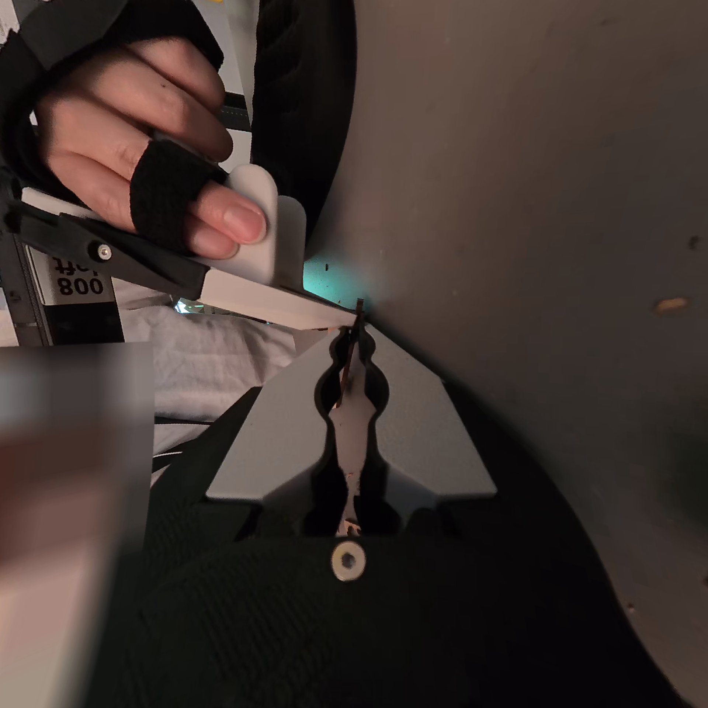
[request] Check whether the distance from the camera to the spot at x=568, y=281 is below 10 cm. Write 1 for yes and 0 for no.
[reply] 1
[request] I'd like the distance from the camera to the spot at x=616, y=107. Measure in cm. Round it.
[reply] About 5 cm from the camera.
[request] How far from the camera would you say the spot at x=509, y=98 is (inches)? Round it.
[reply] Roughly 3 in.
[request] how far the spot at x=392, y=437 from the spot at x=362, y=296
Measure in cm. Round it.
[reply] 9 cm
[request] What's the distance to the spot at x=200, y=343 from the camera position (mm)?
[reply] Looks like 387 mm.
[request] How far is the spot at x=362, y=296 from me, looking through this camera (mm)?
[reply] The camera is 156 mm from the spot at x=362, y=296.
